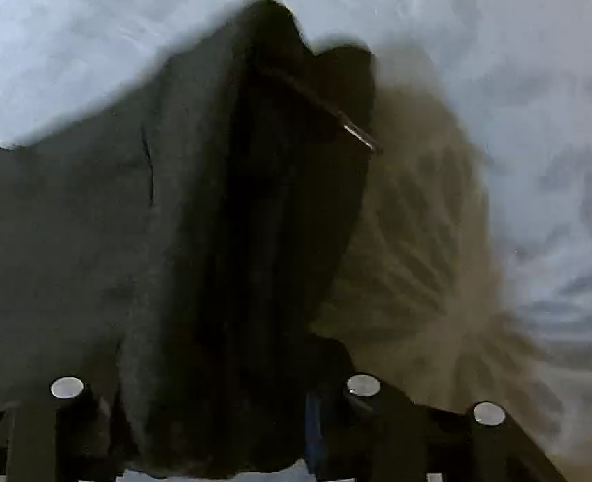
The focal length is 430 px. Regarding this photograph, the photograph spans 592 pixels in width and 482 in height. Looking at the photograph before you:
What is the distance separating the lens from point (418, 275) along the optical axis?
152 mm

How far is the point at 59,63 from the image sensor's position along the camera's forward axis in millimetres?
326

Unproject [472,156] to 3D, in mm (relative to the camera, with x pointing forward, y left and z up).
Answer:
(161, -72, 32)

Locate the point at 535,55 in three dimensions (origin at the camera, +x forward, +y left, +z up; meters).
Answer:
(0.166, -0.117, 0.081)

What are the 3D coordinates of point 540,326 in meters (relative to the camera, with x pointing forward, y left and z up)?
(0.129, -0.085, -0.031)

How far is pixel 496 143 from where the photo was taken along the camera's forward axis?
0.159 metres

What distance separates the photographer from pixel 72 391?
7.5 cm

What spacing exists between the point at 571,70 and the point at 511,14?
0.150 feet

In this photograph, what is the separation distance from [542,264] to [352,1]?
0.176 metres

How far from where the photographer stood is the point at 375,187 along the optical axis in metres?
0.170

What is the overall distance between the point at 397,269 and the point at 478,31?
127 millimetres

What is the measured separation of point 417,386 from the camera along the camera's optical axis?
136mm

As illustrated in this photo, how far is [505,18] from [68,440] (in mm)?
239

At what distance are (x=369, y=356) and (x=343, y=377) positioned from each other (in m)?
0.055

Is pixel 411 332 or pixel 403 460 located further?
pixel 411 332

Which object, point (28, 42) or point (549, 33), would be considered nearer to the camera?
point (549, 33)

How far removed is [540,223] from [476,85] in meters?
0.069

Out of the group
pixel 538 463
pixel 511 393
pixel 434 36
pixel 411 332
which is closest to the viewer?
pixel 538 463

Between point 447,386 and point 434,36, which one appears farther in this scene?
point 434,36

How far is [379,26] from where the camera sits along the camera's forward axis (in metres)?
0.204

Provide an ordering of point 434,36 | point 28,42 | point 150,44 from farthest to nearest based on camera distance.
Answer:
point 28,42 → point 150,44 → point 434,36

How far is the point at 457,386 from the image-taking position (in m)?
0.132

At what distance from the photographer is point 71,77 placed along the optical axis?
0.302 m
